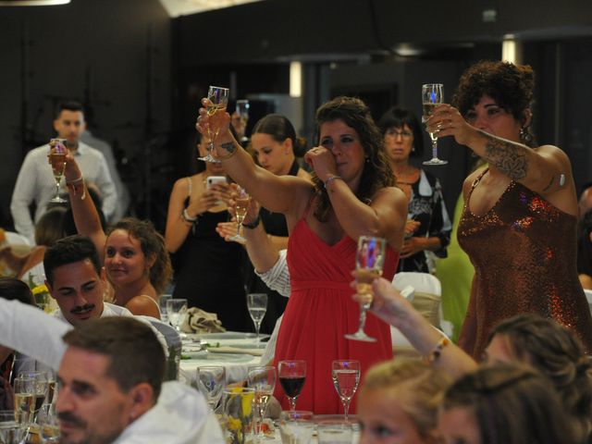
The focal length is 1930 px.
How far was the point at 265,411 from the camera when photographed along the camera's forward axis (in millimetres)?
5096

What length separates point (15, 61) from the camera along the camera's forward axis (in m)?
18.7

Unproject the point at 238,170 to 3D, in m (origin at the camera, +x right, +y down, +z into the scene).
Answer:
(-0.18, -0.16, 6.04)

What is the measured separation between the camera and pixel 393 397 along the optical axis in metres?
3.48

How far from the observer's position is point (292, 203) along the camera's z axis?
6.29 metres

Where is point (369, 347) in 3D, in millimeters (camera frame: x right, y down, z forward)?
(229, 390, 6016)

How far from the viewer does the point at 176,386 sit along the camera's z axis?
12.6ft

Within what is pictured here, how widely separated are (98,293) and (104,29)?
13383 millimetres

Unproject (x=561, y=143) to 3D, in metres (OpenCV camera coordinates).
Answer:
(2.07, -0.61, 15.07)

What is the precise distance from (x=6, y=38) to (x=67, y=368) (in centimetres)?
1519

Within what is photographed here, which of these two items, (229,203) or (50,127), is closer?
(229,203)

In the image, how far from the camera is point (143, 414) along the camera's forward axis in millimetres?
3703

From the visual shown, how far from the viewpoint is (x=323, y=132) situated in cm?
618

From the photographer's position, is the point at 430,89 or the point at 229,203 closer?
the point at 430,89

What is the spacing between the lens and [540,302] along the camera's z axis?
5999 millimetres

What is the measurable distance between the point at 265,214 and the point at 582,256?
1.67 meters

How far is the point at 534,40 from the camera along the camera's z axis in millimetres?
14865

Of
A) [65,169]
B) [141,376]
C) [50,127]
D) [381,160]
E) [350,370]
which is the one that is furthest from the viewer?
[50,127]

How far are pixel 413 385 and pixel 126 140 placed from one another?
55.5 feet

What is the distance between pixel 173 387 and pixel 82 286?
2826mm

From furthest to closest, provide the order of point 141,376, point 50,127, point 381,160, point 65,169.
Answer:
point 50,127
point 65,169
point 381,160
point 141,376

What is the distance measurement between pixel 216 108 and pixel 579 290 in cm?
127
